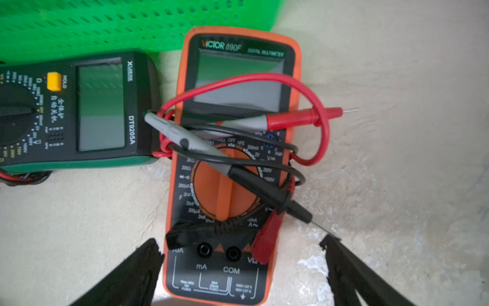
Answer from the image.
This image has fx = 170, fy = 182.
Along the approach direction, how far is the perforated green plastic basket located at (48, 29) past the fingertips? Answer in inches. 3.1 in
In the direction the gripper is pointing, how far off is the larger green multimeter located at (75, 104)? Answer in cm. 7.2 cm
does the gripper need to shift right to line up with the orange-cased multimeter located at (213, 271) no
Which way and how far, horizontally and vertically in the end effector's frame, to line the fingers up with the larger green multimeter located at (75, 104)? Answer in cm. left 13.2 cm, then up 5.9 cm
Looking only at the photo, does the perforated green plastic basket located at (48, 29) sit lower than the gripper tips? no
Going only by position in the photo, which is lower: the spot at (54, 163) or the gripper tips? the gripper tips
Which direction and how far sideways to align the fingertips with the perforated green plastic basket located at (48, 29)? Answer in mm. left 135 mm
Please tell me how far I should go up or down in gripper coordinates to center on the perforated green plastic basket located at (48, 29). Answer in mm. up 106 mm
